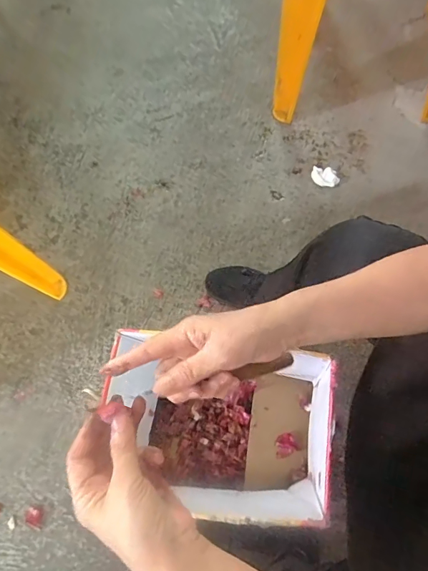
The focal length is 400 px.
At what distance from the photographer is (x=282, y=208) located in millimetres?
960

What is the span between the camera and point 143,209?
994mm

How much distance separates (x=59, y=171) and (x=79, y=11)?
0.55 meters

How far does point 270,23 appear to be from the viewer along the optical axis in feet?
3.63

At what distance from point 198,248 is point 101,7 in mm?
820

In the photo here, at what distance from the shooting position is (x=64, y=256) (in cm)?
96.7

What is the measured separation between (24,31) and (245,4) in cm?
64.7

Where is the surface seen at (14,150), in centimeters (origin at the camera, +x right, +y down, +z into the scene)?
(-50.3, -34.0, 107.7)

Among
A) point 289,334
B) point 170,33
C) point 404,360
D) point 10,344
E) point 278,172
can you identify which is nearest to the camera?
point 289,334

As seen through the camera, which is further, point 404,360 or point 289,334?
point 404,360

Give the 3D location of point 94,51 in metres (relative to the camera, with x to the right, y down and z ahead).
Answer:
(-0.330, -0.648, 1.177)

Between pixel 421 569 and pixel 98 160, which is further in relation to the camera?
pixel 98 160

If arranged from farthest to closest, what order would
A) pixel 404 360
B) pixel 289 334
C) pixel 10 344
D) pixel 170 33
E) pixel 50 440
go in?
pixel 170 33
pixel 10 344
pixel 50 440
pixel 404 360
pixel 289 334

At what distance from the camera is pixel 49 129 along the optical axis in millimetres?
1098

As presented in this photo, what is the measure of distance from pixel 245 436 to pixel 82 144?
0.82 metres

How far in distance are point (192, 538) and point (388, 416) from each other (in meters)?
0.26

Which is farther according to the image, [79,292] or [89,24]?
[89,24]

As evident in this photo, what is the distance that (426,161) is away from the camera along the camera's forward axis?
978 millimetres

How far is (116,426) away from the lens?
13.31 inches

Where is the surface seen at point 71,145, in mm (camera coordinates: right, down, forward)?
(-362, -355, 1075)

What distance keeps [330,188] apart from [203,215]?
1.024ft

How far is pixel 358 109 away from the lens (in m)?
1.02

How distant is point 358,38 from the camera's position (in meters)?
1.19
